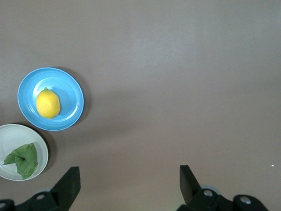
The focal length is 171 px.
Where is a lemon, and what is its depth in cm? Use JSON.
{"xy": [48, 103], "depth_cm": 48.1}
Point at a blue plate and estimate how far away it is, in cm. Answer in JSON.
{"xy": [69, 89], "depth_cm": 53.3}
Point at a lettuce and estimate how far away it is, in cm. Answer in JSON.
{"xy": [24, 158], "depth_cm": 55.1}
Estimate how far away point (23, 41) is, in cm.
50.5
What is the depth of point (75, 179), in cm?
14.0
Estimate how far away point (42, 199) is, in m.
0.100
